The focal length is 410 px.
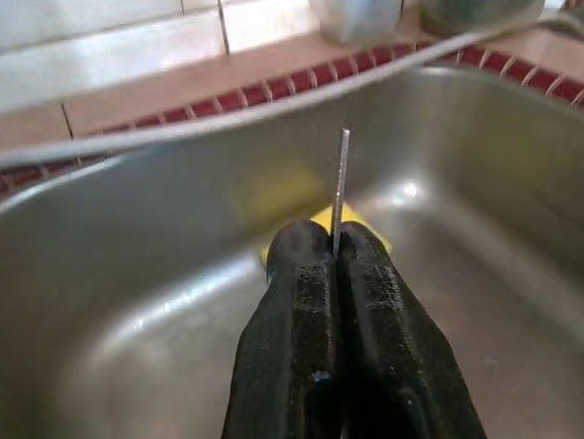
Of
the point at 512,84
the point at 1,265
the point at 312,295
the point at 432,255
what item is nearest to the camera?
the point at 312,295

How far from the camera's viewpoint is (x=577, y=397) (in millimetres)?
276

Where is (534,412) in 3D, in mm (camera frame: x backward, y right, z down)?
(-272, 166, 133)

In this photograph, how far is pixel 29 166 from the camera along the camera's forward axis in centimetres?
23.2

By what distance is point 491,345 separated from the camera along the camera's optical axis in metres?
0.31

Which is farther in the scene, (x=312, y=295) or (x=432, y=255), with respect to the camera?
(x=432, y=255)

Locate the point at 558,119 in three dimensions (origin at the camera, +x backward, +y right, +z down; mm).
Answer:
(-276, 189, -71)

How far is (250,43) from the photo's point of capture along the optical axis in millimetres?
334

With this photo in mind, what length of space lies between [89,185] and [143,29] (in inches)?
5.04

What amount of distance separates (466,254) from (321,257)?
1.056ft

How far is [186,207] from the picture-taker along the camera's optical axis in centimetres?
28.6

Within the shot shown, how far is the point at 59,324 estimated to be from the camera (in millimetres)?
259

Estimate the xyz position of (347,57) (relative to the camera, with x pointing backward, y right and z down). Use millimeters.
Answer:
(-315, 45, -129)

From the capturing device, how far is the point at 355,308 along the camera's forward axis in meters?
0.07

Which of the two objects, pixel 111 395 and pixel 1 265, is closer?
pixel 1 265

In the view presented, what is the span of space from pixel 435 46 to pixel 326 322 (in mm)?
316

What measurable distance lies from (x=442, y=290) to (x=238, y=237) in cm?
18.0

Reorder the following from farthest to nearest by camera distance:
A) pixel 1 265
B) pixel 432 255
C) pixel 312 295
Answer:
pixel 432 255, pixel 1 265, pixel 312 295

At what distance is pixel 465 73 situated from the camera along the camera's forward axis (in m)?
0.31

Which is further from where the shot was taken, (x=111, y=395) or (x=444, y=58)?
(x=444, y=58)

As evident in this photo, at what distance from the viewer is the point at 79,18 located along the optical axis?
0.26 meters

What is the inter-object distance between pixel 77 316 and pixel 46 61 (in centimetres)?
17.4

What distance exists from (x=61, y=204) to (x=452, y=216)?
0.32 meters
